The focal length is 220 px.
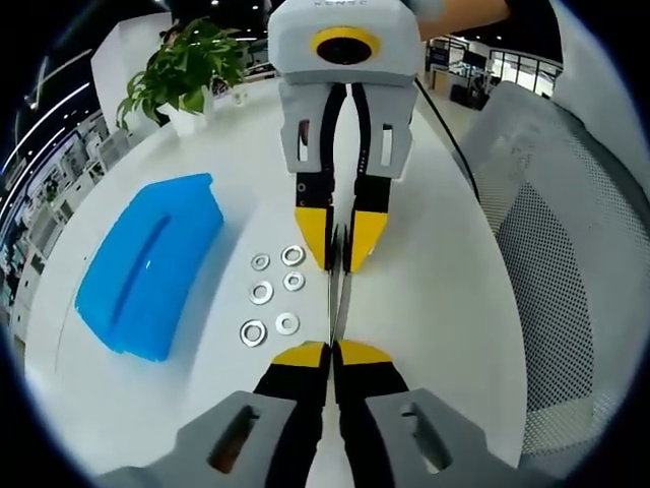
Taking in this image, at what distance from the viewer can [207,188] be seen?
6.58 inches

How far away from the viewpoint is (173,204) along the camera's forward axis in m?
0.20

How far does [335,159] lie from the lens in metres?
0.26

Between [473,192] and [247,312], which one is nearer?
[247,312]

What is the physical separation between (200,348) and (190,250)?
80mm

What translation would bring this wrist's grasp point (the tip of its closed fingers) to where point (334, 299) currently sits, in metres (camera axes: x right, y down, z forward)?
(0.000, -0.022, 0.026)

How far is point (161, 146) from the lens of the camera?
1.490ft

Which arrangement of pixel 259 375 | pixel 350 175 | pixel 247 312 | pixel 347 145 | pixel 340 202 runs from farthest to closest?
pixel 347 145 > pixel 350 175 > pixel 340 202 > pixel 247 312 > pixel 259 375

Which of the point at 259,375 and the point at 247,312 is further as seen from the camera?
the point at 247,312

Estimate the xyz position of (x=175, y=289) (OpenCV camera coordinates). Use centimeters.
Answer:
(-11.9, 3.5, 13.2)

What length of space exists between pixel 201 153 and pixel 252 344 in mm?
380

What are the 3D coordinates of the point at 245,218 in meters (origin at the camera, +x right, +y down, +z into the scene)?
(-0.083, -0.026, 0.200)

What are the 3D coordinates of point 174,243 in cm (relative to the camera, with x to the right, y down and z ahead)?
(-16.3, -0.1, 18.3)

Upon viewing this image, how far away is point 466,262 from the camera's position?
0.15 meters

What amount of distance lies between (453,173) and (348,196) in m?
0.15

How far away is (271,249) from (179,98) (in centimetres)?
49.5

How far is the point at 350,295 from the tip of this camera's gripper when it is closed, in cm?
3.8

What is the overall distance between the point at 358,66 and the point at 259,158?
0.24m

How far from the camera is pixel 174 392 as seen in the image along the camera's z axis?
0.308ft

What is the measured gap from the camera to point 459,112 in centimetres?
319.1

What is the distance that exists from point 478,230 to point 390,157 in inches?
4.99

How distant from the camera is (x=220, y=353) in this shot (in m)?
0.12

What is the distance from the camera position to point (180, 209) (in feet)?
0.65

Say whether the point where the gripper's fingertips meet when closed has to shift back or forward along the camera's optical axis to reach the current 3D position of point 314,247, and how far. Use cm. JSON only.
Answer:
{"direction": "forward", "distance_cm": 2.5}

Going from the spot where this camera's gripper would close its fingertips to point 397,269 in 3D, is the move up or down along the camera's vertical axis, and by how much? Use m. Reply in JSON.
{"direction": "up", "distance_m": 0.040}

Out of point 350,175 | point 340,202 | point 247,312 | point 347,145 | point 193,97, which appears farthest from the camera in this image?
point 193,97

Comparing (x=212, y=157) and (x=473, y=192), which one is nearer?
(x=473, y=192)
